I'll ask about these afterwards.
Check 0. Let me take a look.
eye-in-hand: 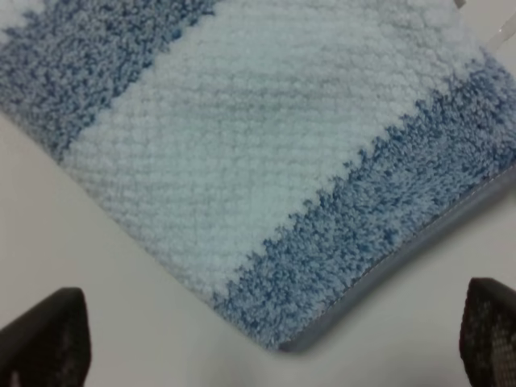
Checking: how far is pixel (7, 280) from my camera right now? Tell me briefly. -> About 24.9 centimetres.
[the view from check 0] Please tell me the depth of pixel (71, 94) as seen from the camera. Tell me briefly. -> Looks like 20.3 centimetres.
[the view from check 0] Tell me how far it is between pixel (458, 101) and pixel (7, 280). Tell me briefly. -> I get 22.9 centimetres.
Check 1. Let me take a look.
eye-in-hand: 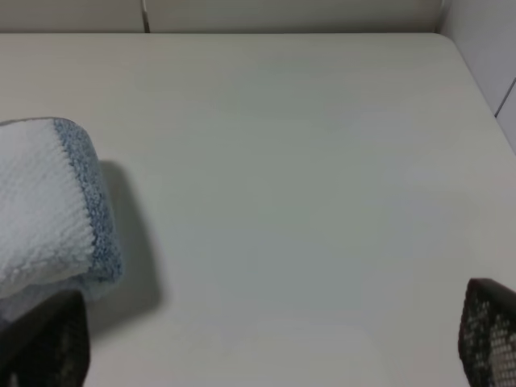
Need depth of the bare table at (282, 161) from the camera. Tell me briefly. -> 50.8 centimetres or so.
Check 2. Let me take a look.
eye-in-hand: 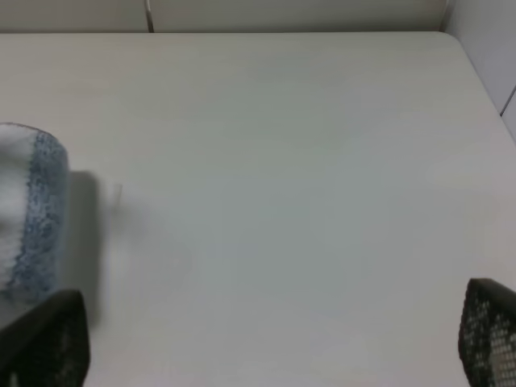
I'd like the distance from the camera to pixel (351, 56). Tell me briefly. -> Maybe 63.6 centimetres.
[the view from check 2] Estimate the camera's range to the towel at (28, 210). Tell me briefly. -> Looks like 37.7 centimetres.
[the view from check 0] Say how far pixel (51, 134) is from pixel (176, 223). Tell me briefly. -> Best guess: 6.4 centimetres.
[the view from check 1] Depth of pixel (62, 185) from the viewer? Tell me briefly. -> It's about 39.3 centimetres away.
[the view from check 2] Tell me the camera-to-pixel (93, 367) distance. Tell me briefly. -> Looks like 36.3 centimetres.
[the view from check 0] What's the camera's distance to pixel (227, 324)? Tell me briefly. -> I'd estimate 25.5 centimetres.
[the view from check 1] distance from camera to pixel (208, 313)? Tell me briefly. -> Depth: 39.3 centimetres.
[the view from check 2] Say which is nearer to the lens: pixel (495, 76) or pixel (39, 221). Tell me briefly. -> Pixel (39, 221), I think.
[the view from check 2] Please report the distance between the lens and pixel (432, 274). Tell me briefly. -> Somewhere near 42.2 centimetres.
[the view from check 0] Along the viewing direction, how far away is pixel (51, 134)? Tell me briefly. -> Its depth is about 20.6 centimetres.
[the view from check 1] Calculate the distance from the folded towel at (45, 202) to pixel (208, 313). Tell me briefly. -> Roughly 15.3 centimetres in a straight line.
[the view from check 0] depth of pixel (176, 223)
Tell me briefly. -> I'd say 21.2 centimetres.
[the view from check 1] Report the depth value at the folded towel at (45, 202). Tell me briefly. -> That's 37.9 centimetres.
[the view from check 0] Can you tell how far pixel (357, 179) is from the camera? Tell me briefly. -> Depth: 21.5 centimetres.
